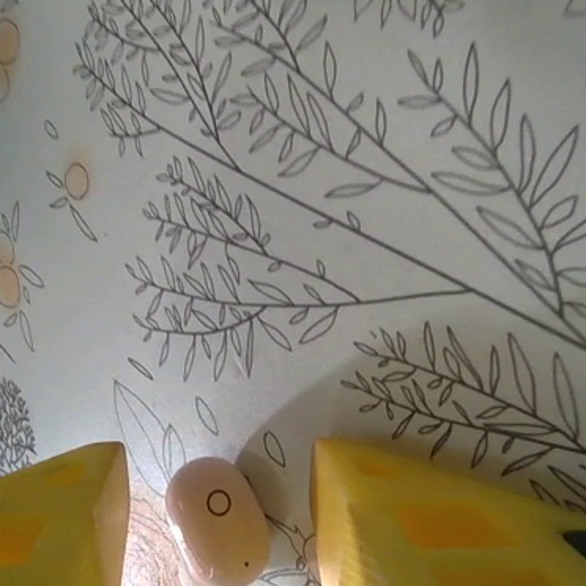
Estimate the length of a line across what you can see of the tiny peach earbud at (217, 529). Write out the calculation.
Actual span ≈ 1.6 cm
Opposite edges: (175, 539), (266, 518)
Span in the image = √((266 − 175)² + (539 − 518)²) = 93 px
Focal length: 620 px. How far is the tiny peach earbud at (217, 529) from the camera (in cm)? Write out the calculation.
Distance from the camera = focal length × actual span ÷ span in the image = 620 × 1.6 ÷ 93 = 10.7 cm
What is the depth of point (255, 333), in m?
0.106
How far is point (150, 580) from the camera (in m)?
0.132
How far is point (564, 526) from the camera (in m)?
0.064
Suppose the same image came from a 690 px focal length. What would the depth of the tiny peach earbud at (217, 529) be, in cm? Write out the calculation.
Distance from the camera = focal length × actual span ÷ span in the image = 690 × 1.6 ÷ 93 = 11.9 cm
